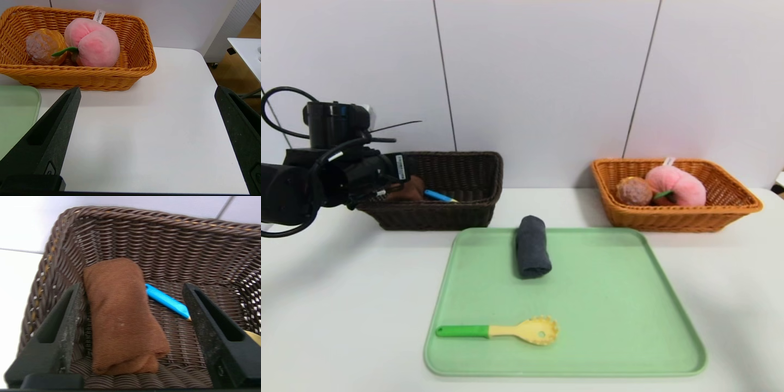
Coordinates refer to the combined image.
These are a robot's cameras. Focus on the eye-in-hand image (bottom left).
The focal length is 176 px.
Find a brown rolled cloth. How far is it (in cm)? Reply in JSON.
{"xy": [121, 315], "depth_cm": 18.4}
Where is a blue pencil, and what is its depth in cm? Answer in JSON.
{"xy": [167, 301], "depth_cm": 24.7}
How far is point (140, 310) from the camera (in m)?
0.189
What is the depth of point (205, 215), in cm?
20.4
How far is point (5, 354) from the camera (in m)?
0.227
